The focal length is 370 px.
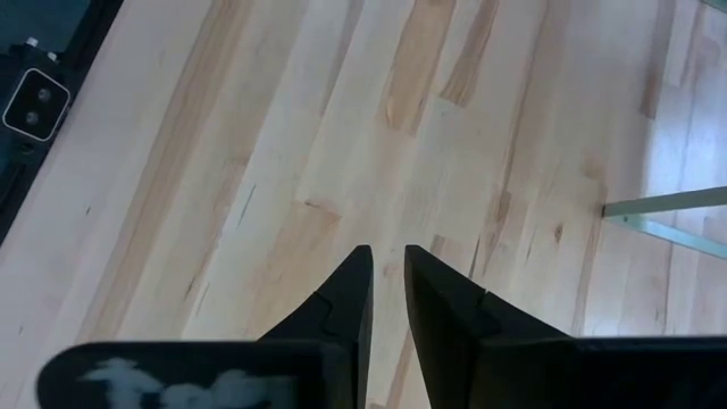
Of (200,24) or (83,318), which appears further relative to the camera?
(200,24)

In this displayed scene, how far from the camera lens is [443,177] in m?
0.348

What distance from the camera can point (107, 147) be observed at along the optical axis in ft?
0.941

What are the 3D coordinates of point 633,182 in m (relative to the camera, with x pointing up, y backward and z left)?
(0.022, -0.397, -0.295)

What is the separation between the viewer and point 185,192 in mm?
296

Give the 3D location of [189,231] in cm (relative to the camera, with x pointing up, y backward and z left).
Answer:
(-2.3, -29.4, 13.7)

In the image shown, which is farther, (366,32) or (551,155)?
(551,155)

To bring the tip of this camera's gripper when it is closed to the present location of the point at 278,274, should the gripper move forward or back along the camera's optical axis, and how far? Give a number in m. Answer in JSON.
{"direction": "forward", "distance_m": 0.196}

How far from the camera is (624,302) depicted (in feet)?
1.236

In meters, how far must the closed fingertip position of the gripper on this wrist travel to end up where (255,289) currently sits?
0.220

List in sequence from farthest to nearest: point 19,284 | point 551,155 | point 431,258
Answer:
1. point 551,155
2. point 19,284
3. point 431,258

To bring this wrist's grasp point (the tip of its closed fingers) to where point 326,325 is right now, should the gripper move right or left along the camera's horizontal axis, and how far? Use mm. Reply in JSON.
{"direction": "left", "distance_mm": 16}

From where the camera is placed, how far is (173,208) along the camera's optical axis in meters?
0.293

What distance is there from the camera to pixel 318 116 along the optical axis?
12.91 inches

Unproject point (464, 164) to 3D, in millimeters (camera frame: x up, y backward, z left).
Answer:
(37, -354, -99)

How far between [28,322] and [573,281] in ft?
1.518

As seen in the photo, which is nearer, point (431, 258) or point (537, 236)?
point (431, 258)

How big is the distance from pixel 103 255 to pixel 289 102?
0.189 m

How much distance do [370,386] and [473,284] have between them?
0.886 feet

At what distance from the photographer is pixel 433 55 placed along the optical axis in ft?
1.183

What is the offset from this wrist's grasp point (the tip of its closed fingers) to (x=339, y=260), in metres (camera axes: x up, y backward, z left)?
(-0.032, -0.208, 0.030)

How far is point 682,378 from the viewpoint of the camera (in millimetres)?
36

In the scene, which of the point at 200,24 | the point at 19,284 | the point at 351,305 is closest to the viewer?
the point at 351,305

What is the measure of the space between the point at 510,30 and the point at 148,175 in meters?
0.374

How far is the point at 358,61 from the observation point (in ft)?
1.123

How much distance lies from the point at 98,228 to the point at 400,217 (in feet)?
0.796

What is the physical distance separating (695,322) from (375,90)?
421 mm
